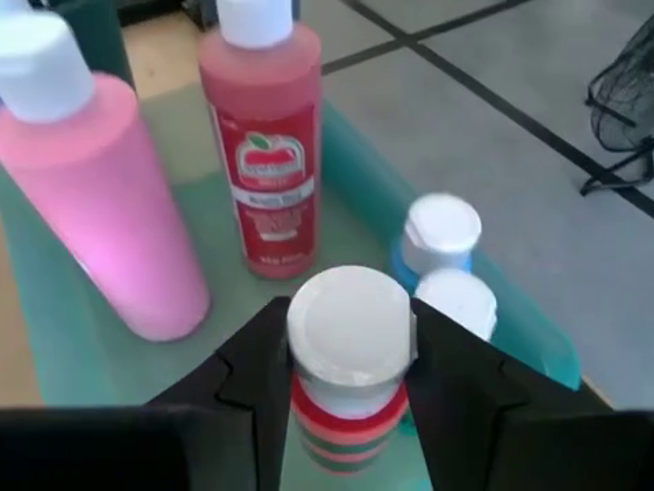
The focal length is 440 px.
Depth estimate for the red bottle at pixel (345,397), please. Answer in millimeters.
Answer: 88 millimeters
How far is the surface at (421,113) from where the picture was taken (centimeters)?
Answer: 166.0 centimeters
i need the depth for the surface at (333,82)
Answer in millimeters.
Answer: 1771 millimeters
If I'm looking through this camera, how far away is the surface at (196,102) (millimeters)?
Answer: 282 millimeters
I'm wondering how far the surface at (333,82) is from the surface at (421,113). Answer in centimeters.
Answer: 38.3 centimeters
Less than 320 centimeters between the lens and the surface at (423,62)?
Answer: yep
